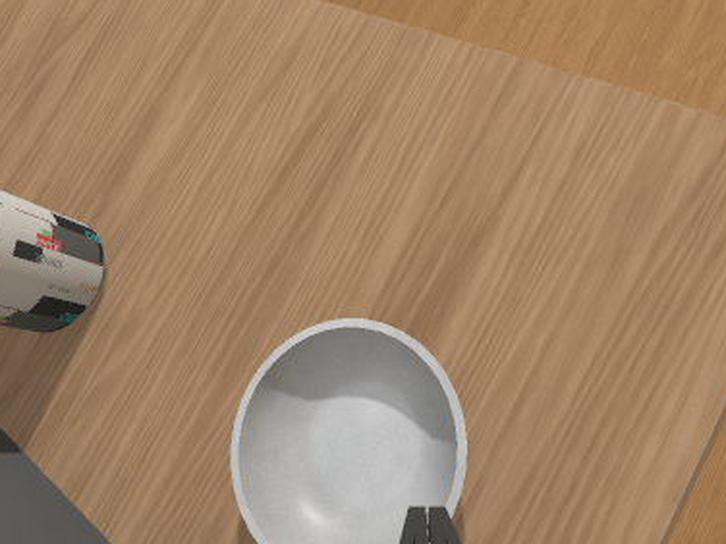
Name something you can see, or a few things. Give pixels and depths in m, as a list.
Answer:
- bowl (344, 450): 0.201 m

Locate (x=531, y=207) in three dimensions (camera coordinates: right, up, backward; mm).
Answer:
(62, 24, -201)

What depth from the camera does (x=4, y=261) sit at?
0.738ft

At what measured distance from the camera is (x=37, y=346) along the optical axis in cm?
27.5

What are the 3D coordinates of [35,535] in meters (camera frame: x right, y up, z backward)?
(-0.116, -0.094, -0.215)

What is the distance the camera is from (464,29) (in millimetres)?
1308

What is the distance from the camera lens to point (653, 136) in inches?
7.51

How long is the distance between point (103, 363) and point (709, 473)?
986 mm

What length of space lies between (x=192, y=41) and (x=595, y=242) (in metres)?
0.222

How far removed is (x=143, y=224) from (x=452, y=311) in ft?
0.504

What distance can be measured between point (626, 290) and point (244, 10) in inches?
8.80

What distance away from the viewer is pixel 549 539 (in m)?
0.172

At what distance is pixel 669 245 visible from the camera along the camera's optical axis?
0.180 metres

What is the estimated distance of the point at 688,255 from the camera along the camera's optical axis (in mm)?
177

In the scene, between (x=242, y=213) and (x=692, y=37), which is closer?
(x=242, y=213)

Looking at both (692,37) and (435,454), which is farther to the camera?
(692,37)

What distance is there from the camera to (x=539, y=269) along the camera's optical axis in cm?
19.4
